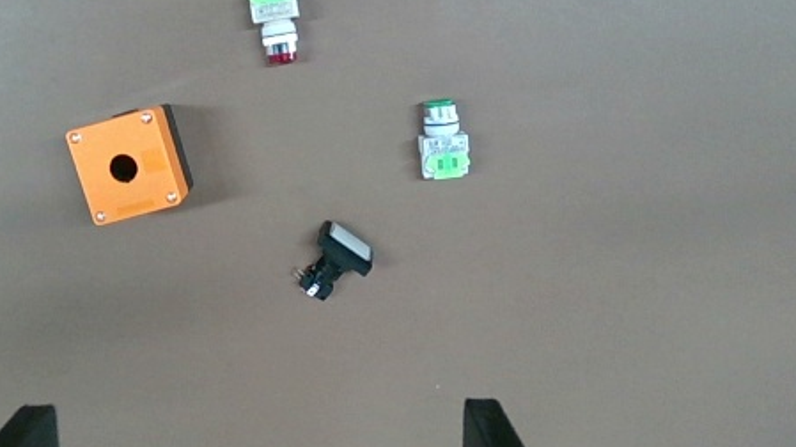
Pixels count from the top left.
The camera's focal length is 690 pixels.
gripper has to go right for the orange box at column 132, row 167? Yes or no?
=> no
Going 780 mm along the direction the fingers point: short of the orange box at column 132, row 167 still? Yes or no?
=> no
